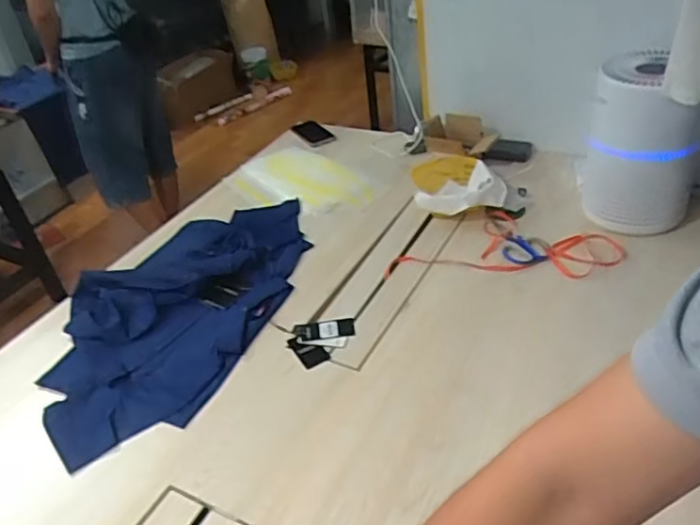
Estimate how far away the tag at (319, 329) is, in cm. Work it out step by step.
Endpoints: (292, 333), (354, 325)
Real size: about 11.4 cm
Apparent size = sqrt((354 - 292)^2 + (333 - 325)^2) = 63 px
Focal length: about 600 px
Distance = focal length * real size / apparent size = 600 * 11.4 / 63 = 108.6 cm
